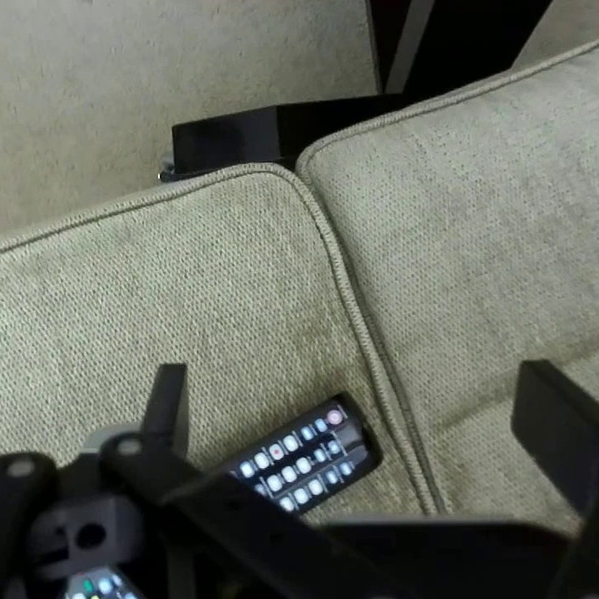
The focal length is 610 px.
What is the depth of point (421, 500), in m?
0.37
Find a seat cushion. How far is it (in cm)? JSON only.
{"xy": [545, 202], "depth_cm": 39.4}
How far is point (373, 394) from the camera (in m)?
0.38
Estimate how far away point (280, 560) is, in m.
0.08
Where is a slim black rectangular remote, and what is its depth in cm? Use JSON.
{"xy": [304, 462], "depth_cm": 34.9}
